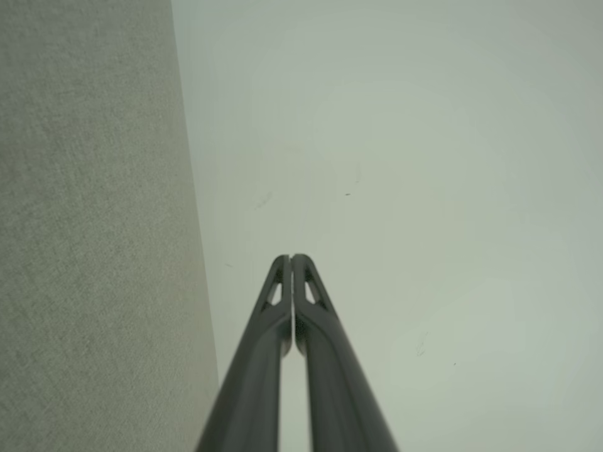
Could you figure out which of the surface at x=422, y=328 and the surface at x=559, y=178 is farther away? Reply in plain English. In terms of distance to the camera, between the surface at x=422, y=328 and the surface at x=559, y=178 the larger belongs to the surface at x=422, y=328.
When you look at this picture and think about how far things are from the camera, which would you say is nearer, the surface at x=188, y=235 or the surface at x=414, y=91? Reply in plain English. Of the surface at x=188, y=235 and the surface at x=414, y=91, the shallower in depth is the surface at x=188, y=235.
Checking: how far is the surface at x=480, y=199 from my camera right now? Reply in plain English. The surface at x=480, y=199 sits 62.3 cm from the camera.
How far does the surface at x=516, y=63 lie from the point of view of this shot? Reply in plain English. The depth of the surface at x=516, y=63 is 52.3 cm.
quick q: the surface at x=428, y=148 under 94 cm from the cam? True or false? True.
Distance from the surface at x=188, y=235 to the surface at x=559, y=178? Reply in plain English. Measured in 3D, the distance from the surface at x=559, y=178 to the surface at x=188, y=235 is 68.0 cm.
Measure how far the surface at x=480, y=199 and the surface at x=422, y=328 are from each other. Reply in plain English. The Euclidean distance from the surface at x=480, y=199 to the surface at x=422, y=328 measures 33.7 cm.
